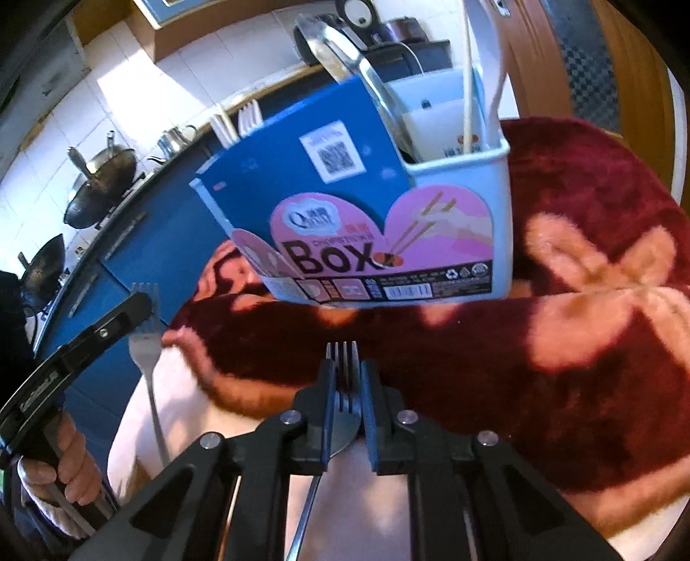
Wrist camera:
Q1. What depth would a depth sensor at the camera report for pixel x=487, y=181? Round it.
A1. Around 9 centimeters.

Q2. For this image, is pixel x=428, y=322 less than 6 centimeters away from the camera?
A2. no

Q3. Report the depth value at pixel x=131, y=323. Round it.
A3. Pixel x=131, y=323 sits about 12 centimeters away.

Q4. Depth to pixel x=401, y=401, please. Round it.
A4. Close to 9 centimeters.

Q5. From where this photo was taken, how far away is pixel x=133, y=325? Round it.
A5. About 13 centimeters.

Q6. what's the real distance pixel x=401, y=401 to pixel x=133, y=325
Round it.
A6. That's roughly 16 centimeters.

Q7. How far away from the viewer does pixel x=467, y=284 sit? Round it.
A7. Approximately 13 centimeters.

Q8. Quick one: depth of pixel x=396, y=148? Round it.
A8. That's 9 centimeters.

